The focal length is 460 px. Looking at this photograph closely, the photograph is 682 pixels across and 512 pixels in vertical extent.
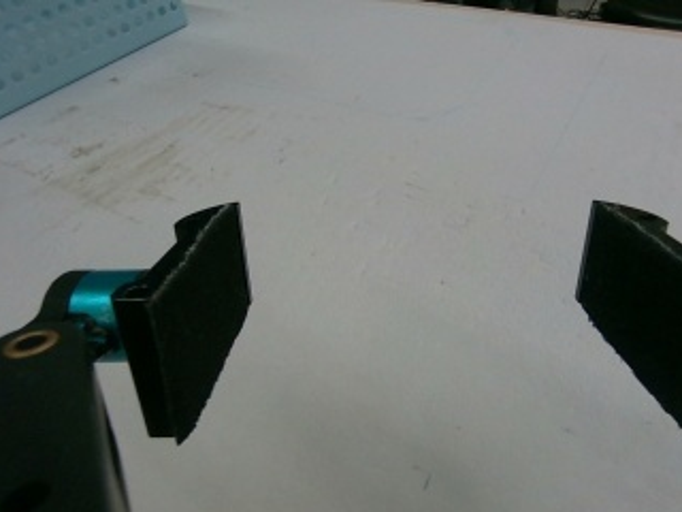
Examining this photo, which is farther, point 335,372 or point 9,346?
point 335,372

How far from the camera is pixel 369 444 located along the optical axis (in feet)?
0.542

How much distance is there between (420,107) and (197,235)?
26.6cm

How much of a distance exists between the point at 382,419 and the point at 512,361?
0.056m

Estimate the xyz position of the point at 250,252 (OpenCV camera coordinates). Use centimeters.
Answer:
(-4.6, -0.2, 24.3)

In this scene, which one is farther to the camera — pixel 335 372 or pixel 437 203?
pixel 437 203

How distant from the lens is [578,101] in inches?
11.92

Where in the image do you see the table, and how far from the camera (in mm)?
(459,129), 297 mm

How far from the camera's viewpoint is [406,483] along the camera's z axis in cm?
15.4

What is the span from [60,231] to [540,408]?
267 mm

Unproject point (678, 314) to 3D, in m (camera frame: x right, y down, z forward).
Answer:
(0.058, 0.010, 0.075)

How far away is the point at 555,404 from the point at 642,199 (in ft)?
0.436

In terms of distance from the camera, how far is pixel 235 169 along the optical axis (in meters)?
0.297

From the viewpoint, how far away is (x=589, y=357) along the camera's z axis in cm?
17.4

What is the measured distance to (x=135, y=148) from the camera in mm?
332

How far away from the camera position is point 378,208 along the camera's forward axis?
0.254 meters

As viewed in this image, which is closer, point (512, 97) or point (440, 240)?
point (440, 240)

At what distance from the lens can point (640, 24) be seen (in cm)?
89.6
